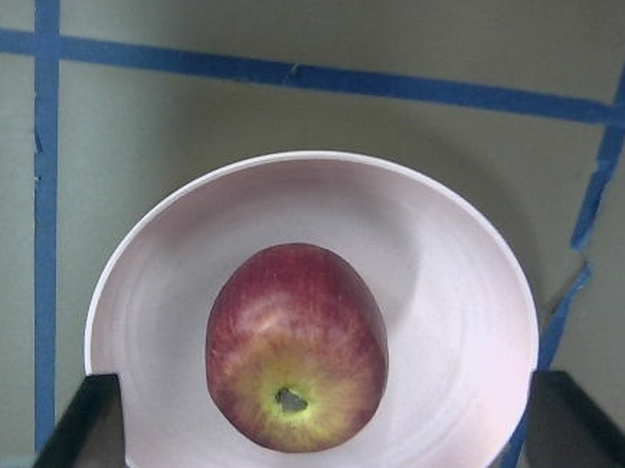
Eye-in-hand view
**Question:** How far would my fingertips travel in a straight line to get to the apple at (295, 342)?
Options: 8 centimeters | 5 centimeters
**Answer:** 8 centimeters

